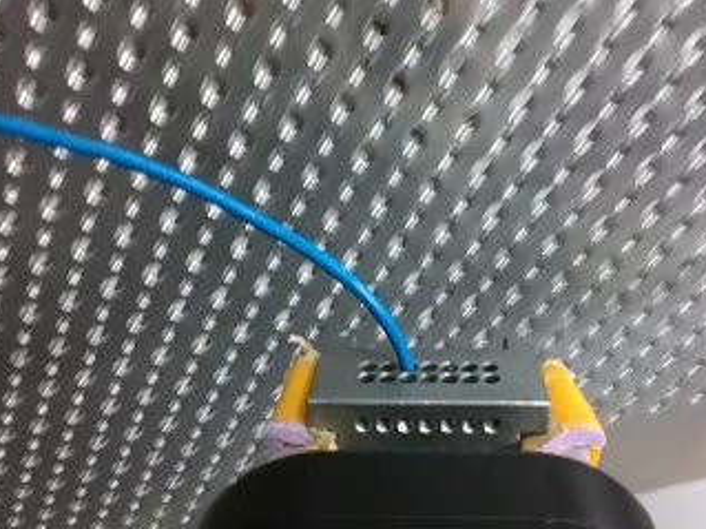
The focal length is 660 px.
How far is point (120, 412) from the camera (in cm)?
32.4
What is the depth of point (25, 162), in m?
0.249
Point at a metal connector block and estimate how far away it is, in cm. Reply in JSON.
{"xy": [465, 403], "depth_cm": 11.1}
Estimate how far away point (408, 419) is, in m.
0.112
